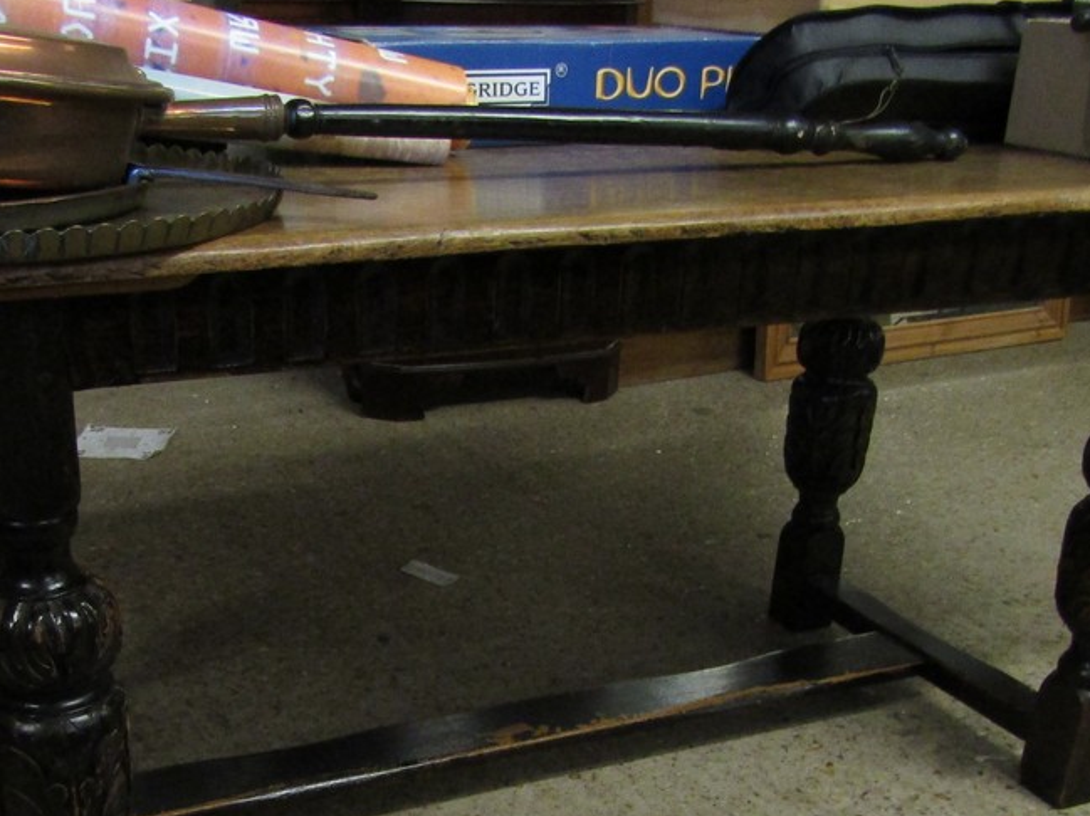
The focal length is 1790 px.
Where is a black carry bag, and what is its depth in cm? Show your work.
Position in the image: (890, 64)
Endpoints: (733, 78), (1069, 12)
Size in the image = √((1069 − 733)² + (78 − 12)²) = 342 px
Real size ≈ 36.0 cm
Distance from the camera = focal length × real size ÷ size in the image = 1790 × 36.0 ÷ 342 = 188.4 cm
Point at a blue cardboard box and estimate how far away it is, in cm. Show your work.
Position in the image: (580, 62)
Endpoints: (326, 31), (729, 74)
Size in the image = √((729 − 326)² + (74 − 31)²) = 405 px
Real size ≈ 42.6 cm
Distance from the camera = focal length × real size ÷ size in the image = 1790 × 42.6 ÷ 405 = 188.3 cm
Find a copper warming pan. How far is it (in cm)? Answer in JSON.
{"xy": [108, 101], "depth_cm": 129.3}
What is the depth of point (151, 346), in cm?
142.4
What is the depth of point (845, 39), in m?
1.85
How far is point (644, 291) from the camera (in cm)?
154.0
